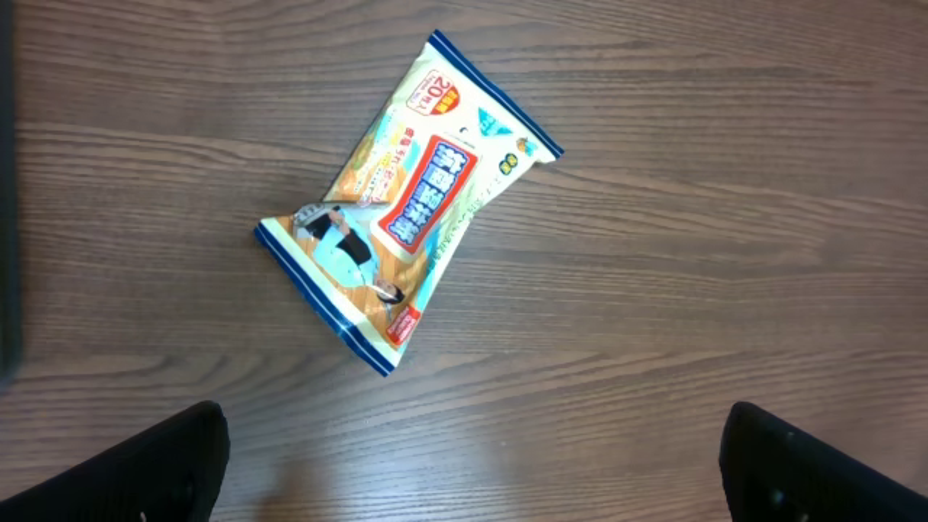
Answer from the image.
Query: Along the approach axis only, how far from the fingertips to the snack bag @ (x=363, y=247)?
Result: ~23.0 centimeters.
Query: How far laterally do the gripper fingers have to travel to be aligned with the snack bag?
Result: Left 7.1 centimeters.
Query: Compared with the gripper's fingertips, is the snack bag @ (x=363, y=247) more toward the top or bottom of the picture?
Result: Top.
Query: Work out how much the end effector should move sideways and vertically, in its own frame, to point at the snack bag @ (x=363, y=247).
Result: Left 7.1 centimeters / down 6.3 centimeters.
